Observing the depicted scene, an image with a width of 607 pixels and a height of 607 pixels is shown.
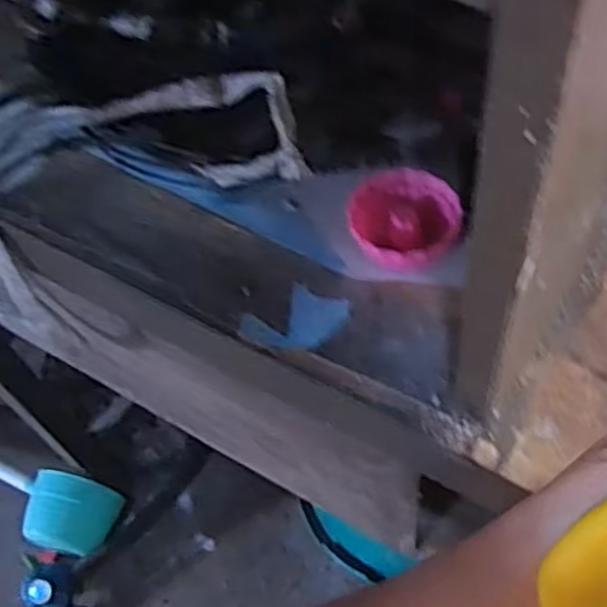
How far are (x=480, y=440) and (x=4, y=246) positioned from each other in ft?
1.02

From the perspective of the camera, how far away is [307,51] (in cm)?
51.3

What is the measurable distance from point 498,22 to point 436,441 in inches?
8.22

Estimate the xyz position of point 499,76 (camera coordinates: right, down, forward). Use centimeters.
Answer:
(5.7, -6.2, 21.5)

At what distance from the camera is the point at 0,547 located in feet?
3.77

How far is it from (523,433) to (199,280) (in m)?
0.20

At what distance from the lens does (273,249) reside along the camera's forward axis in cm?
44.1

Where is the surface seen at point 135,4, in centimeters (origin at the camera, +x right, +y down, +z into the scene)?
(-9.8, -18.4, 56.1)

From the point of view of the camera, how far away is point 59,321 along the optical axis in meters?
0.54

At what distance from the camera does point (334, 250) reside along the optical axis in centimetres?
43.5

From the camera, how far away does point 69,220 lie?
466 mm

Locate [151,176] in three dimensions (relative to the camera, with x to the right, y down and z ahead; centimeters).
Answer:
(-8.3, -6.9, 49.0)

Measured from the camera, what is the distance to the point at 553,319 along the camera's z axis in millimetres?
386

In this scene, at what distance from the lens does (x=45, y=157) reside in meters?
0.51

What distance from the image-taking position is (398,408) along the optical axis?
0.36 metres
